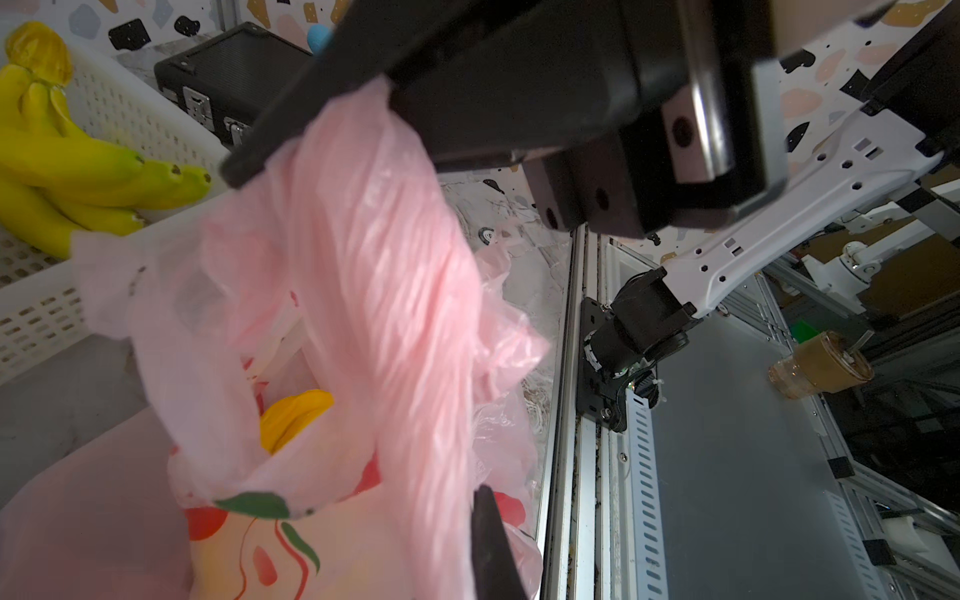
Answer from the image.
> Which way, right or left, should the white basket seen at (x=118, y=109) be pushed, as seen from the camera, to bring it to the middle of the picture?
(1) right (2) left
1
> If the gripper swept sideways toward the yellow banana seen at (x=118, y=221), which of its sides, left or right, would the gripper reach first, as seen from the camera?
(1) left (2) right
2
